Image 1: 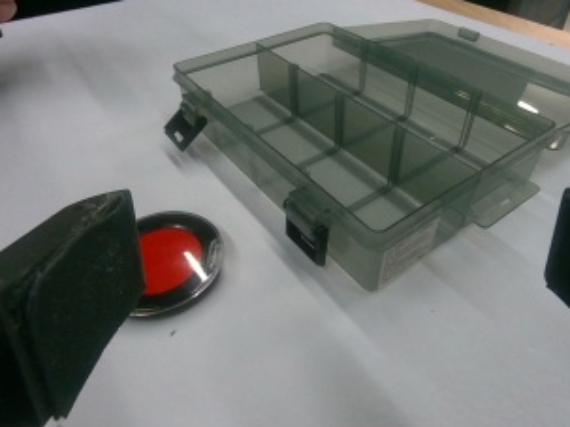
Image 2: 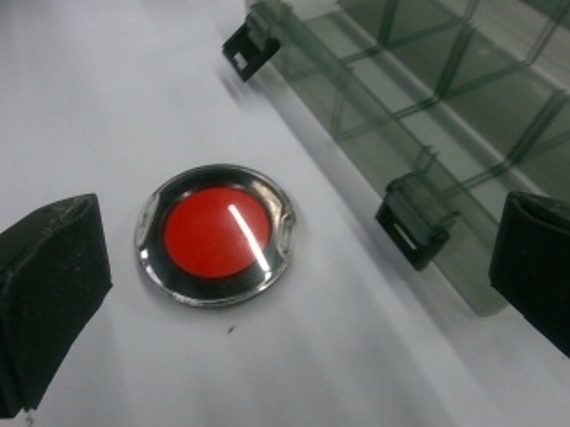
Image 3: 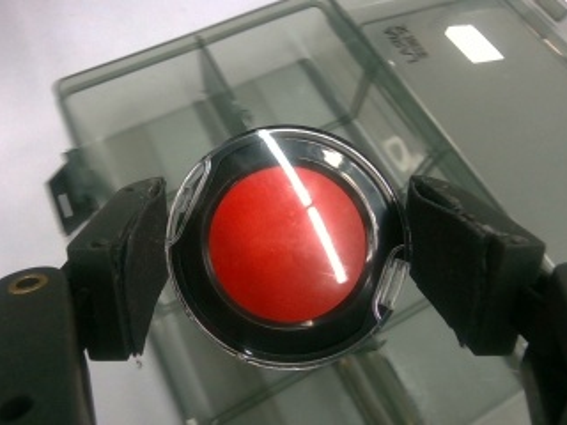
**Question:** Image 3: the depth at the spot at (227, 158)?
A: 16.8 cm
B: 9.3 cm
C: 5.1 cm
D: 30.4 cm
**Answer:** B

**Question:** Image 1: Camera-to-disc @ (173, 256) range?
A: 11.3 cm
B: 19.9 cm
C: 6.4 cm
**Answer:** B

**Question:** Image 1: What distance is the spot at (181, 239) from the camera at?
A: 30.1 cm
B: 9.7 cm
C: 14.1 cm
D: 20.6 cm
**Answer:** D

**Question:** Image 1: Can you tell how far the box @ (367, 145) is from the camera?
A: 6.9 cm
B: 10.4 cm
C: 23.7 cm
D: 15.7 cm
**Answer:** C

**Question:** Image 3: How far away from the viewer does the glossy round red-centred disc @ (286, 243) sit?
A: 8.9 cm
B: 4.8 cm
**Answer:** A

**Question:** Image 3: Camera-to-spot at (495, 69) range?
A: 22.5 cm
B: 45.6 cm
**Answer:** A

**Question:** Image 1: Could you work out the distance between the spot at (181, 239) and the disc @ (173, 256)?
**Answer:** 1.1 cm

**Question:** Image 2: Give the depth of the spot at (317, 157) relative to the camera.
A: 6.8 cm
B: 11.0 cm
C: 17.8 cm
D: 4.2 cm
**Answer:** C

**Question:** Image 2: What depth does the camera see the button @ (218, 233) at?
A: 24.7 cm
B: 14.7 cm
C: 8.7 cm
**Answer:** B

